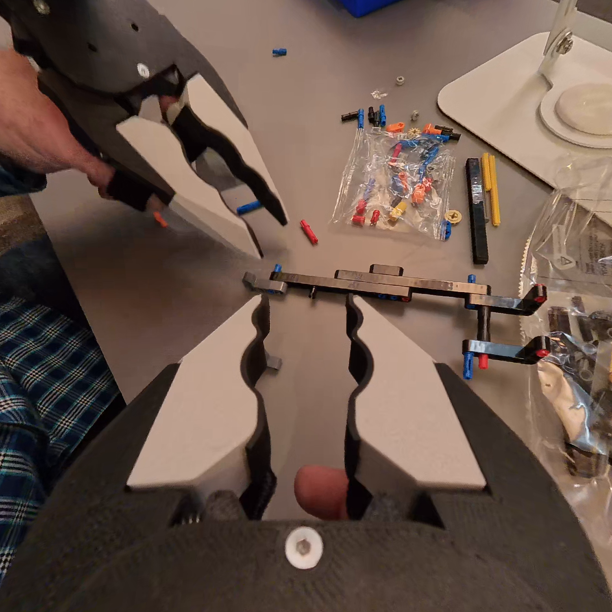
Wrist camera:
depth gap point <372, 344> vs point <157, 410> (centimetres)	2.5
distance point <9, 246> to point <177, 312> (centimetres)	150.5
closer one (point <13, 295>, point <142, 280>)	point <142, 280>
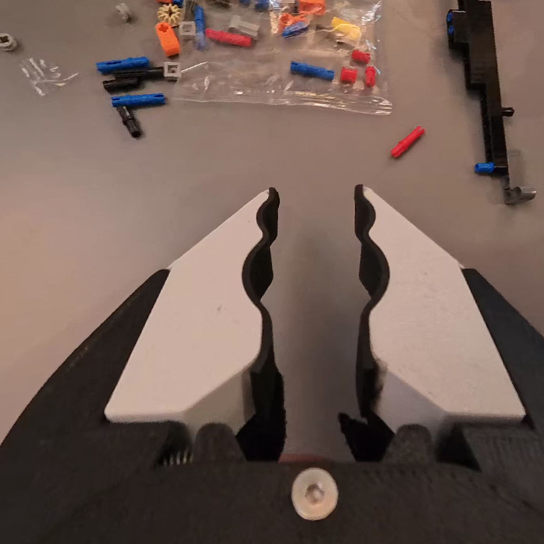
distance point <207, 19> to point <144, 182> (centimetres)	9.5
closer one (point <256, 316>, point <207, 19>)	point <256, 316>
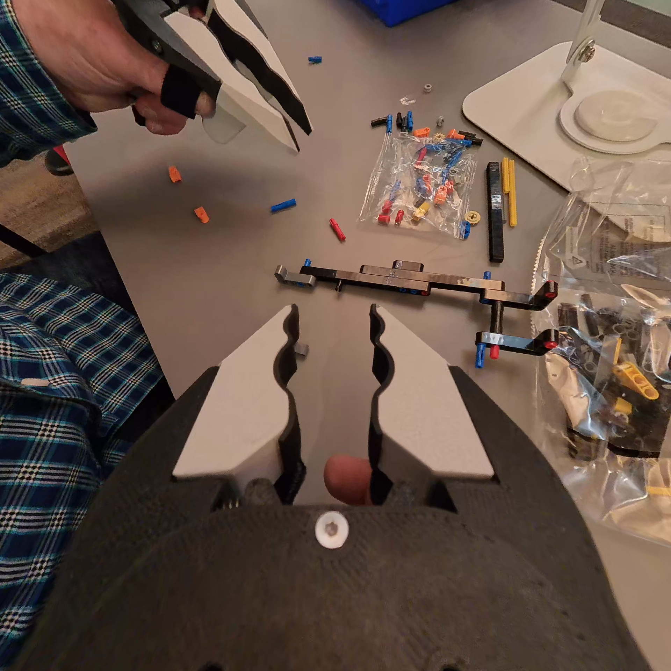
distance point <467, 278> to point <144, 193> (centimetres)	32.2
closer one (point <144, 193>, point <66, 224>)	point <144, 193>
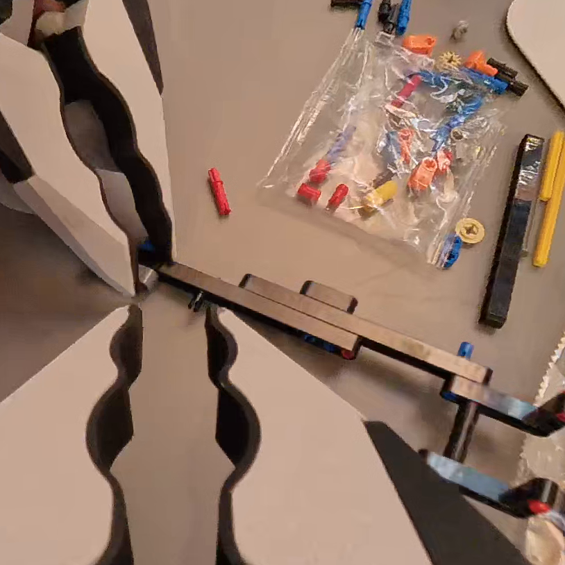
distance point <293, 79> to point <87, 490> (centimetres)	27.1
closer one (point <493, 51>, point <396, 303>)	point <396, 303>
